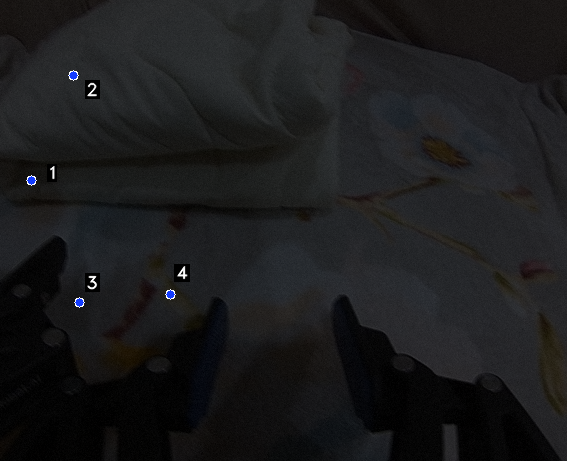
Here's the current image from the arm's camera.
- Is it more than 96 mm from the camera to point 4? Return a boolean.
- true
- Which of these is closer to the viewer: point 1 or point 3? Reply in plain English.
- Point 3 is nearer.
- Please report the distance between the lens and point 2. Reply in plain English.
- About 125 mm.
